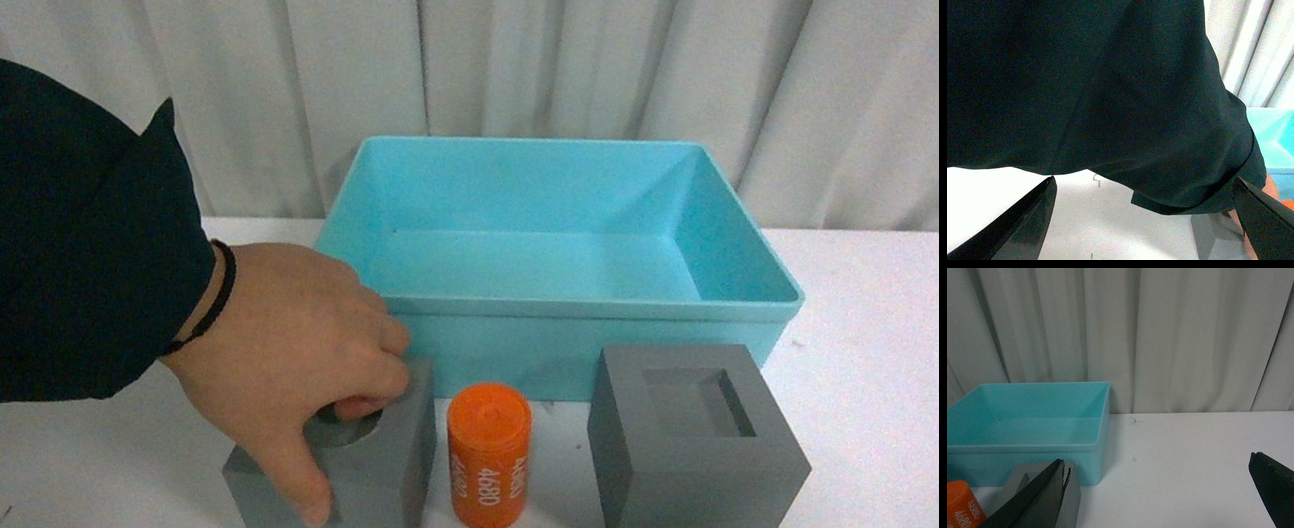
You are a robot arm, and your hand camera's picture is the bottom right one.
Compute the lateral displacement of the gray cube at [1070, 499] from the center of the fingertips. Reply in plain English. I'd say 9.1 cm to the left.
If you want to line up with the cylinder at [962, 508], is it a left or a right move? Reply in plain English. Should be left.
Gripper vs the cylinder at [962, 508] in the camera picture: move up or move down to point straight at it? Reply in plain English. Down, in its own frame.
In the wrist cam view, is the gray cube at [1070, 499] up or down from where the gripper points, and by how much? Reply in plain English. A correction of 19.9 cm down.
